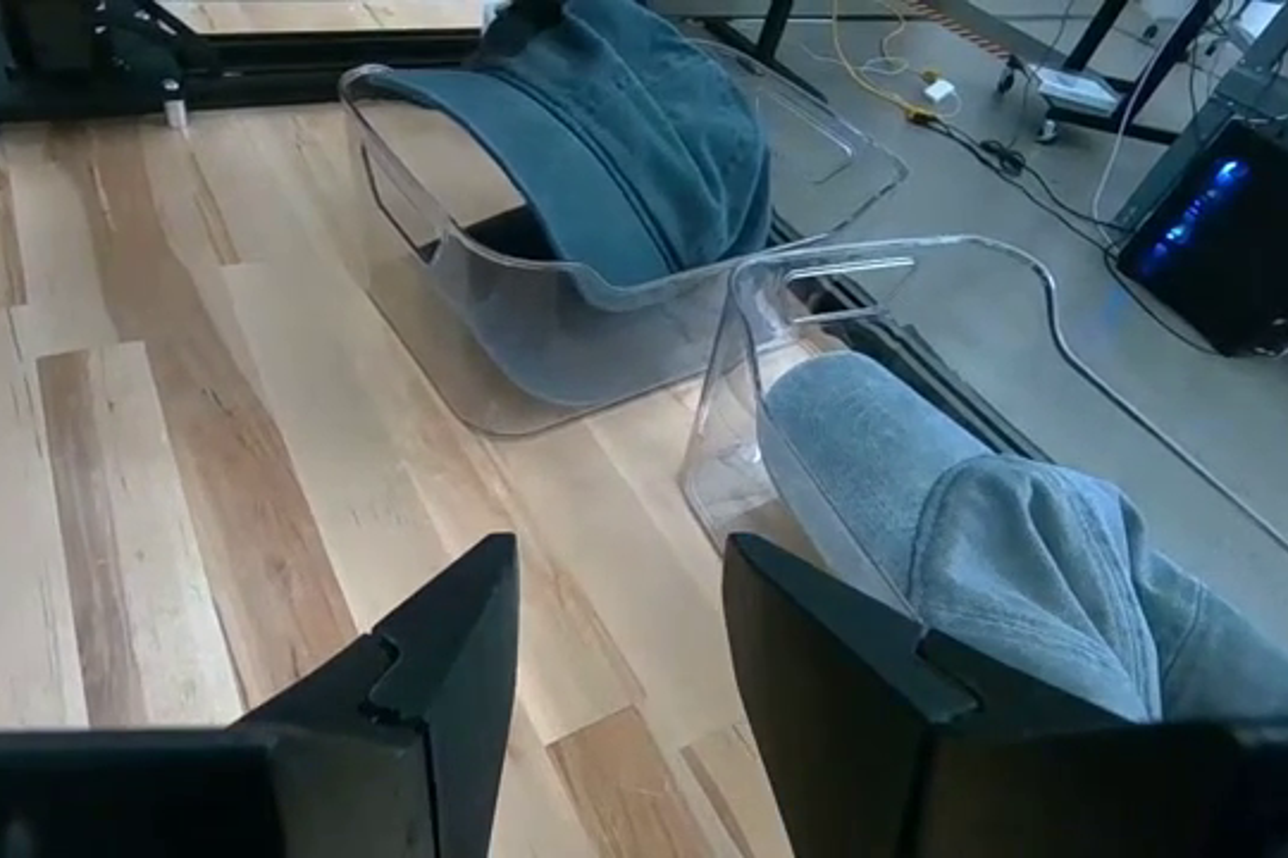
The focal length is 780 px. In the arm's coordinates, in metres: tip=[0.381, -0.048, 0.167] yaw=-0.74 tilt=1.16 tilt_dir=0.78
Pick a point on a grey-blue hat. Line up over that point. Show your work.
Grey-blue hat: at (611, 120)
Where the gripper would land: below the image
Error right in the image ~ 0.019 m
Error up in the image ~ 0.287 m
Image right, in the arm's axes = (cos(yaw), sin(yaw)) = (cos(-0.74), sin(-0.74)) = (0.738, -0.674)
Image up, in the arm's axes = (-sin(yaw), cos(yaw)) = (0.674, 0.738)
Move = error right * image right + error up * image up = 0.019 * (0.738, -0.674) + 0.287 * (0.674, 0.738) = (0.207, 0.199) m
Goal = tip + move = (0.381, -0.048) + (0.207, 0.199) = (0.588, 0.151) m
Length of the move = sqrt(0.207**2 + 0.199**2) = 0.287 m
Lined up already (within 0.02 m)? 0.287 >= 0.02, so no
